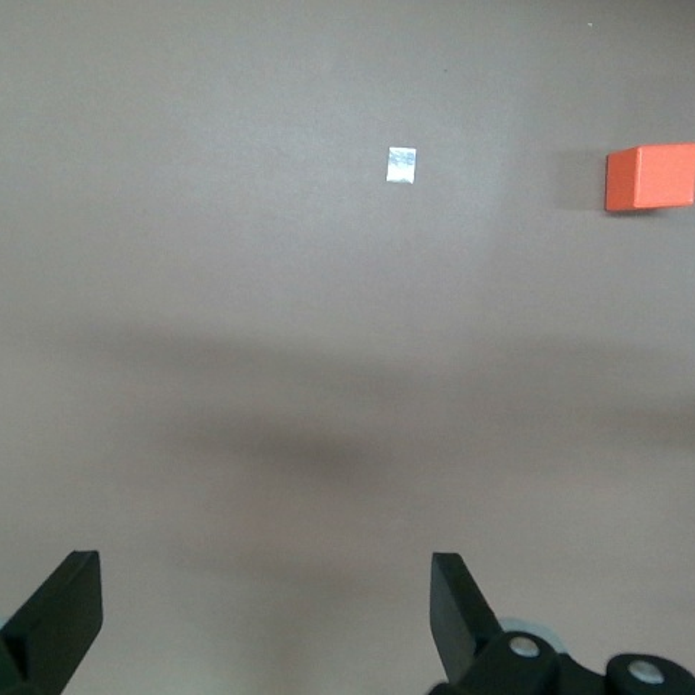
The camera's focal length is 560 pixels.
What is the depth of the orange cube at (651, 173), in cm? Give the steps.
Real span ~ 5.0 cm
Edges: (650, 144), (654, 207)
Span in the image = sqrt((654 - 650)**2 + (207 - 144)**2) = 63 px
Depth = focal length * real span / span in the image = 560 * 5.0 / 63 = 44.4 cm
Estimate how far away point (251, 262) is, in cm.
51.8
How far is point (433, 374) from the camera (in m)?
0.54
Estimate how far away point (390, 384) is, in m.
0.54
